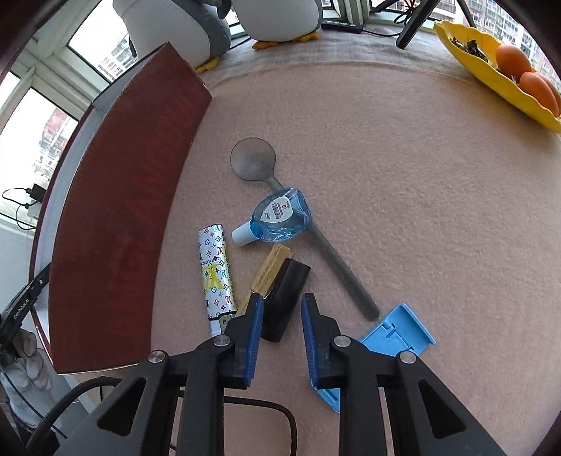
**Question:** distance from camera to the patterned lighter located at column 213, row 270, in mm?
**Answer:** Somewhere near 147 millimeters.

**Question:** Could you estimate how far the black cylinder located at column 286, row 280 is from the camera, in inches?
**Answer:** Approximately 5.0 inches.

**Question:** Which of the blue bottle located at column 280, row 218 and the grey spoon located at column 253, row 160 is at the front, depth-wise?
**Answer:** The blue bottle is the nearer one.

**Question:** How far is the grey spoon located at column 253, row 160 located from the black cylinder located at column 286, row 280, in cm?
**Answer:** About 9.9 centimeters, straight-line.

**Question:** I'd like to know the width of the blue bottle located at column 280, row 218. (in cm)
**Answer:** 2.8 centimeters wide.

